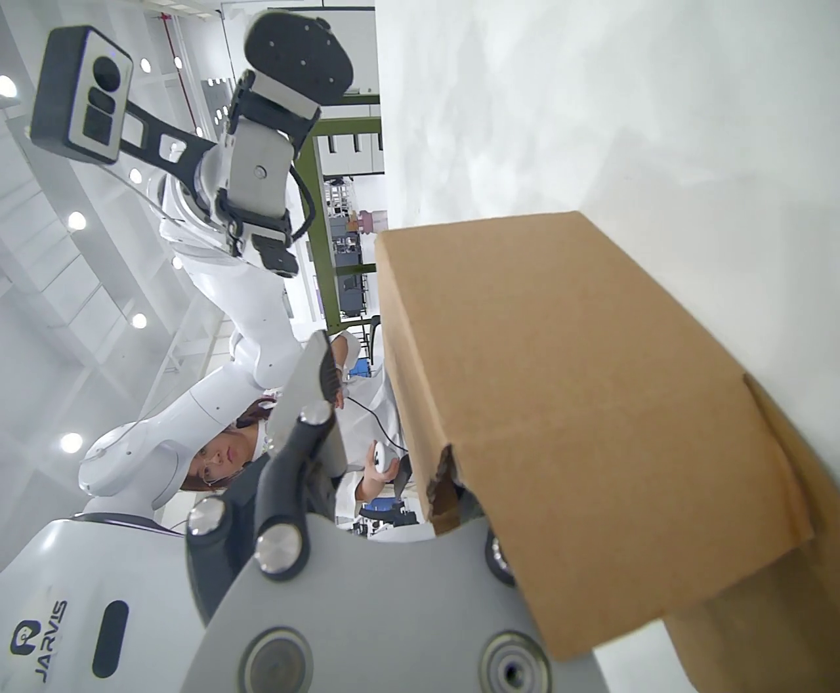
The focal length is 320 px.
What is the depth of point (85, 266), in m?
3.742
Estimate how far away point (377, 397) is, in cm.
91.8
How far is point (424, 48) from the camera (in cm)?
24.0
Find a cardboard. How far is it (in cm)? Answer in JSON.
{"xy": [617, 451], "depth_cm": 5.7}
